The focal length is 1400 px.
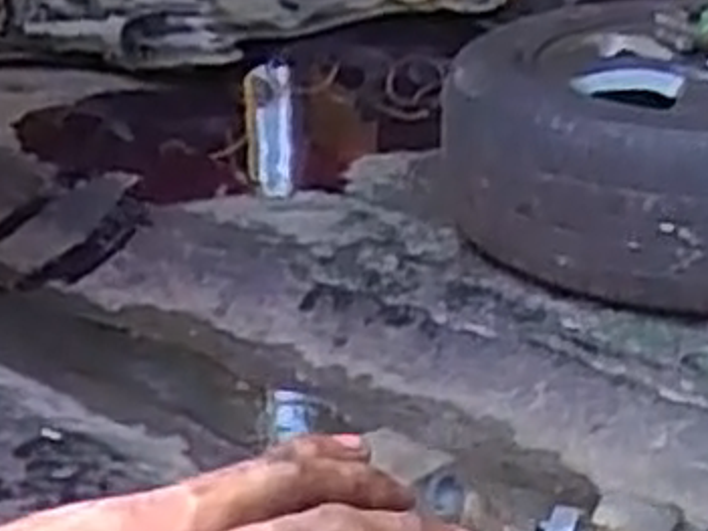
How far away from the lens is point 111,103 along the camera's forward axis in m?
2.474

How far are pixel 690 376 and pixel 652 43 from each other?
566 mm

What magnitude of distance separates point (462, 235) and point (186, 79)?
0.837 metres

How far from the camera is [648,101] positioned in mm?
1667

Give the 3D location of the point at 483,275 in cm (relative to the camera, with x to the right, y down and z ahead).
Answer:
(15.0, 1.2, 162.8)

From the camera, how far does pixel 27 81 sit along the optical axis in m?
2.479

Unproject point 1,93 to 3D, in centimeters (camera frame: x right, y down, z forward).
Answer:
(-61.5, -29.9, 251.7)

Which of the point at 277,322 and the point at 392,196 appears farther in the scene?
the point at 392,196

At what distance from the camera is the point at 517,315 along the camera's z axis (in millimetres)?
1561

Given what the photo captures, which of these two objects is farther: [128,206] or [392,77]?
[392,77]

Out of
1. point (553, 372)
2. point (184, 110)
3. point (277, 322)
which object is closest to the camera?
point (553, 372)

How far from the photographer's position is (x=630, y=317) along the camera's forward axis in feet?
5.028

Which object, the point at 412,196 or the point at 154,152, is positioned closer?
the point at 412,196

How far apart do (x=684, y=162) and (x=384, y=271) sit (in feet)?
1.369

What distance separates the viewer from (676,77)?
1694 mm

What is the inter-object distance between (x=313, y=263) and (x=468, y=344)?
0.855ft

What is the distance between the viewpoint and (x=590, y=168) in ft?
4.917

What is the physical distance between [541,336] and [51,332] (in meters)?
0.609

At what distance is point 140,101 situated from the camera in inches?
96.58

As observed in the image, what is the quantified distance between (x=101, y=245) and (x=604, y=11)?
754 mm

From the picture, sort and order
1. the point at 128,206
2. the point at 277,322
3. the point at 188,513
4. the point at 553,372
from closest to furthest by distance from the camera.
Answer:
the point at 188,513
the point at 553,372
the point at 277,322
the point at 128,206

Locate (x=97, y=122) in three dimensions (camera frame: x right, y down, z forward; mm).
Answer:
(-441, -247, 2476)

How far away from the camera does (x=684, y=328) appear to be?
1.506m
